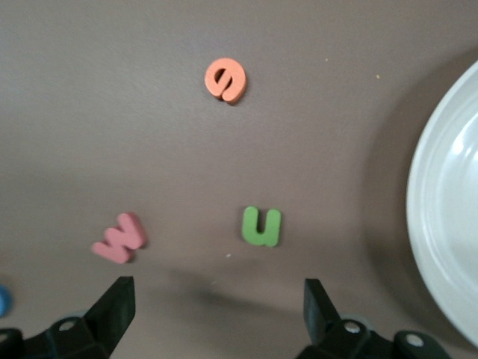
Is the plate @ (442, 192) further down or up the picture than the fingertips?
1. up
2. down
1
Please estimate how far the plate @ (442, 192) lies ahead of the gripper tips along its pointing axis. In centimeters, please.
0.7 cm
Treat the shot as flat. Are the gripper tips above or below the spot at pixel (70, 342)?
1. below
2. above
2
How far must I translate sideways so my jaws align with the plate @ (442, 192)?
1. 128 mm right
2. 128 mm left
1
